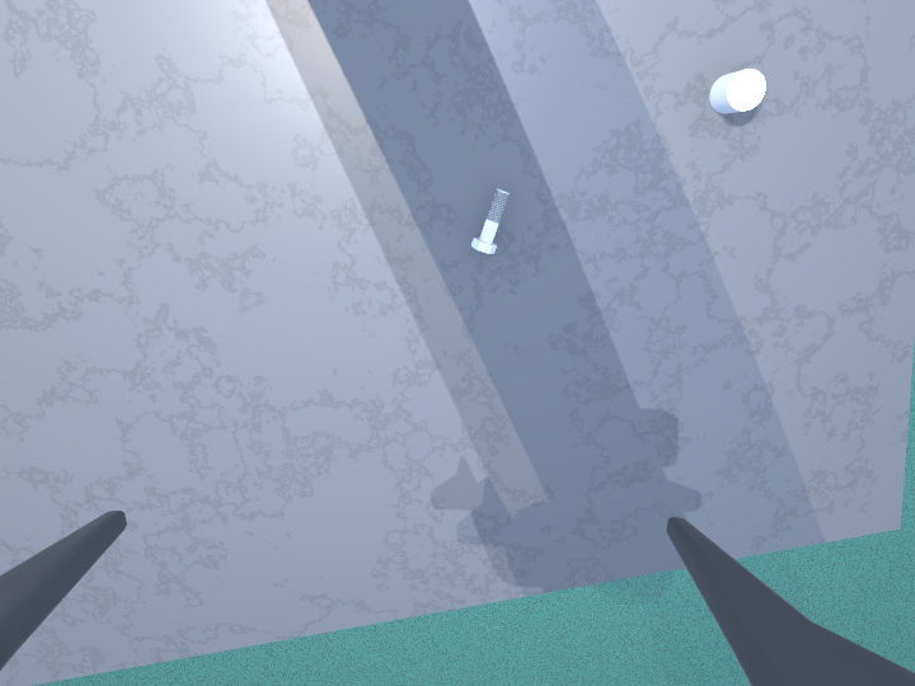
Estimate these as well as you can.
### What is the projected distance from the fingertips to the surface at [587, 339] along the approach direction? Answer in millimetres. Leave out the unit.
315

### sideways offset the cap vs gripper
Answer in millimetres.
189 to the right

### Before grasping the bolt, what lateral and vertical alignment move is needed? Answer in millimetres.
35 to the right / 26 up

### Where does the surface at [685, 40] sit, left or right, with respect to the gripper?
right

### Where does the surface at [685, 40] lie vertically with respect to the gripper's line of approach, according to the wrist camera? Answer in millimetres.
144 up

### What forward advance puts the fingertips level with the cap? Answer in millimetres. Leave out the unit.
284

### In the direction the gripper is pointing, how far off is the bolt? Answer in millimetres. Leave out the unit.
298

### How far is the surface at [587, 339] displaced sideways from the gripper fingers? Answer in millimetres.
114 to the right

